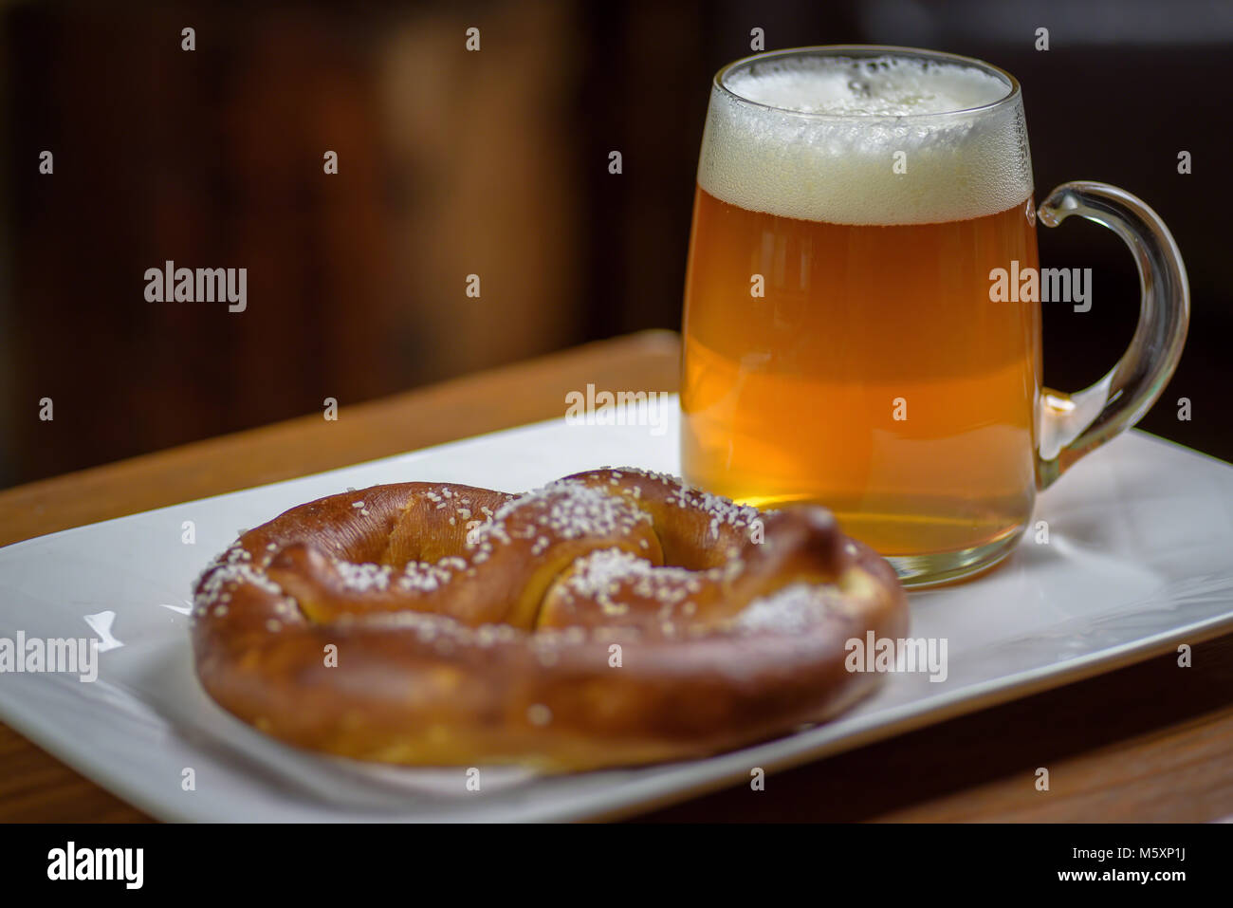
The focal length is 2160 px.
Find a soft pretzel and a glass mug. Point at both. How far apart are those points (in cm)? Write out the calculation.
Soft pretzel: at (538, 620), depth ≈ 44.9 cm
Glass mug: at (895, 305), depth ≈ 49.0 cm
Offset across the image ≈ 10.5 cm
Depth offset = 49.0 − 44.9 = 4.1 cm
Total distance = √(offset across the image² + depth offset²) = √(10.5² + 4.1²) = 11.3 cm
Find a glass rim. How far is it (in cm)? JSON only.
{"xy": [871, 52], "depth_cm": 54.3}
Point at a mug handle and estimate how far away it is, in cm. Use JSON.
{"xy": [1147, 343], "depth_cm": 53.3}
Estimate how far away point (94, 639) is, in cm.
46.7
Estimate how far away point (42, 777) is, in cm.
44.2
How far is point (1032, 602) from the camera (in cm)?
49.5
